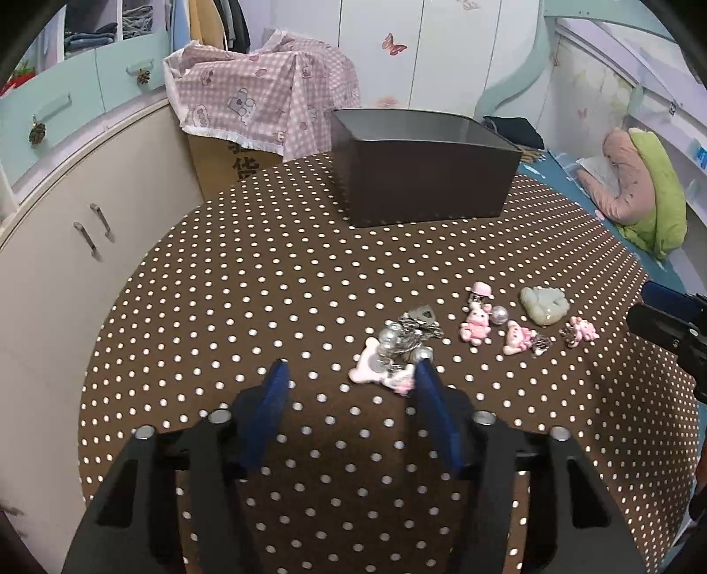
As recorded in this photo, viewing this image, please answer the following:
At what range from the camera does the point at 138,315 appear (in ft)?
0.462

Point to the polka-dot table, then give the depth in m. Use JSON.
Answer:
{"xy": [265, 283], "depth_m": 0.161}

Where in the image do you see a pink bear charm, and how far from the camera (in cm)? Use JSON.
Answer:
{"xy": [475, 329], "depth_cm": 13.8}

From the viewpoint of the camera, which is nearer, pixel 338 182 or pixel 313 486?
pixel 313 486

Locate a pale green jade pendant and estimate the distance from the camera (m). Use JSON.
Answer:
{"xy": [545, 305], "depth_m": 0.147}

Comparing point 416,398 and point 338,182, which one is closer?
point 416,398

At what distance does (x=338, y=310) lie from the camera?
151 millimetres

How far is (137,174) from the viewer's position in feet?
1.761

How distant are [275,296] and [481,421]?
0.415 ft

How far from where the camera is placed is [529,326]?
147 millimetres

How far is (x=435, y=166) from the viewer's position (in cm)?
16.6

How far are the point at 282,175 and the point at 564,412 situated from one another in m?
0.302

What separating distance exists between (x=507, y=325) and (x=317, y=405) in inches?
4.63

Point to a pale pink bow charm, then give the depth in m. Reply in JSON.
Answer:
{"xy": [376, 373], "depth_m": 0.125}

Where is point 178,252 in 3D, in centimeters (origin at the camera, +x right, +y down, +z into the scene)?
(-13.5, -3.4, 17.8)

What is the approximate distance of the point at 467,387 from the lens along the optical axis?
0.124m

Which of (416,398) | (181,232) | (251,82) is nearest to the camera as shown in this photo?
(416,398)

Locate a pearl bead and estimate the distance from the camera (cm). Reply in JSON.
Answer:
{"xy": [500, 315], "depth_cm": 14.2}

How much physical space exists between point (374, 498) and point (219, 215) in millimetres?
229

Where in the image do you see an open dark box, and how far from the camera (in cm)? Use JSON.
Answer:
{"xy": [424, 177], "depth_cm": 17.3}

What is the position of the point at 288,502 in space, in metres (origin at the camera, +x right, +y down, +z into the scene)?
(-0.028, 0.086, 0.088)

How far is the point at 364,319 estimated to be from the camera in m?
0.148

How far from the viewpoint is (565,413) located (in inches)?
4.33
